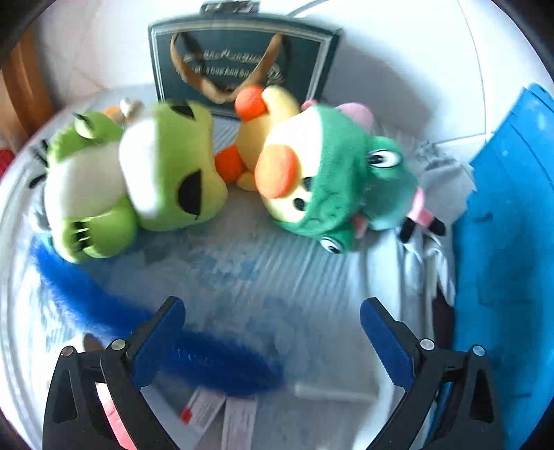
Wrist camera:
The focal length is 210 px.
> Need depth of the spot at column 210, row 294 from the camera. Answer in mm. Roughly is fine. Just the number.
182
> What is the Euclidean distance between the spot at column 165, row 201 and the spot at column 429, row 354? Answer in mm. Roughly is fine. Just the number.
179
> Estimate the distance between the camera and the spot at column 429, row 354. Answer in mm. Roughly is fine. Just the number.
54
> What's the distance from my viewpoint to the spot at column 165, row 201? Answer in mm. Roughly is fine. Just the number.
144
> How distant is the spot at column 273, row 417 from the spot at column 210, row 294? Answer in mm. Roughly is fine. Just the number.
128
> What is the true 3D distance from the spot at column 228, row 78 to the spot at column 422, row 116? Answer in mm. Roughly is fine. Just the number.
417
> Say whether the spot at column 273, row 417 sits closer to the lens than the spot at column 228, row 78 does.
yes
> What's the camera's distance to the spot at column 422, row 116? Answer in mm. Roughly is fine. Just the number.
337
